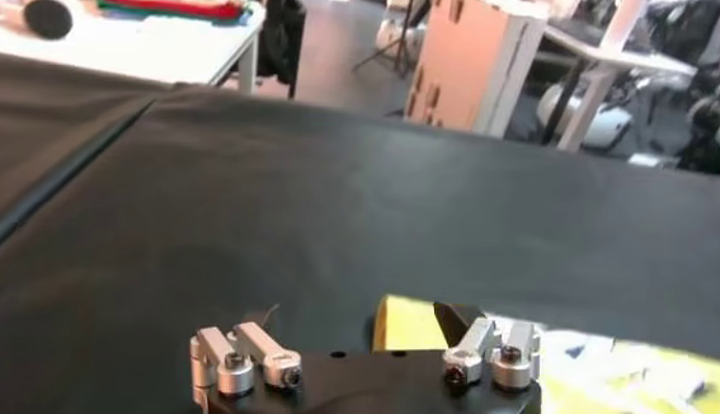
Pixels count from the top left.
Question: I'm trying to tell which is farther from the camera, the T-shirt seen at [401, 323] or point [650, 6].
A) point [650, 6]
B) the T-shirt seen at [401, 323]
Answer: A)

Question: How far is it from the T-shirt seen at [401, 323] over to point [376, 55]?
A) 3.67 meters
B) 6.72 meters
Answer: A)

Question: Say the depth of point [103, 351].
A) 0.25 meters
B) 0.13 meters
Answer: A)

Question: Estimate how far from the lens point [535, 280] is.
A) 0.97 meters
B) 0.39 meters
C) 0.61 meters
Answer: B)

Question: Find which of point [376, 55] and point [596, 127] lies farther from the camera.
A) point [596, 127]
B) point [376, 55]
Answer: B)

Question: Is point [365, 20] nearer to the point the photo was taken from than point [643, 20]?
A) No
B) Yes
Answer: A)

